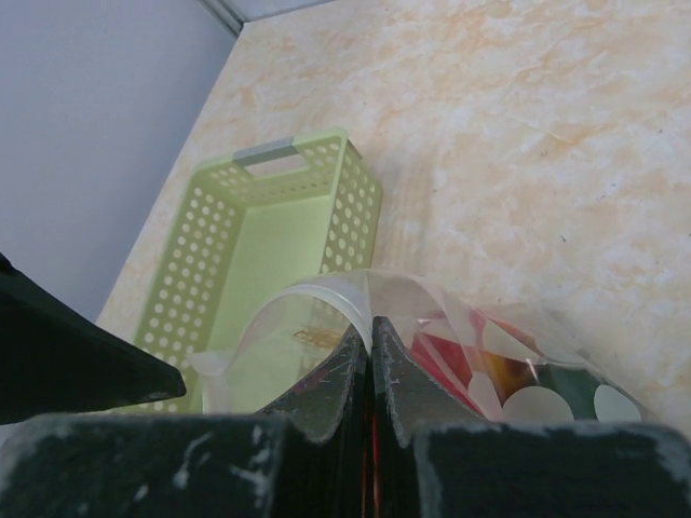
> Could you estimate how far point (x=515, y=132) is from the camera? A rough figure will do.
41 cm
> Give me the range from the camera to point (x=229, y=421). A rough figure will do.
3 cm
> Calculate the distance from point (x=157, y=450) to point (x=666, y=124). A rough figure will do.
42 cm
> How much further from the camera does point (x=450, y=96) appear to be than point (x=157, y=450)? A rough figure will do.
44 cm
